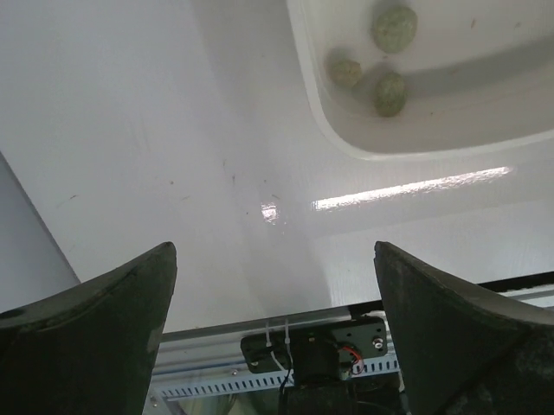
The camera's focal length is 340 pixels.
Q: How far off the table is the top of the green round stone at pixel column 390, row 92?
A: It reaches 2.1 cm.
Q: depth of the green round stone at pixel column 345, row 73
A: 29.0 cm, roughly.
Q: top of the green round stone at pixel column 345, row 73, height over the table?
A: Its top is 1.9 cm up.
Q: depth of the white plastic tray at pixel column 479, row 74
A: Somewhere near 30.3 cm.
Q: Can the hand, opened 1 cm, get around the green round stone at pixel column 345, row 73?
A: Nope
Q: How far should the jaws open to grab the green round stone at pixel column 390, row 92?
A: Somewhere near 2.8 cm.
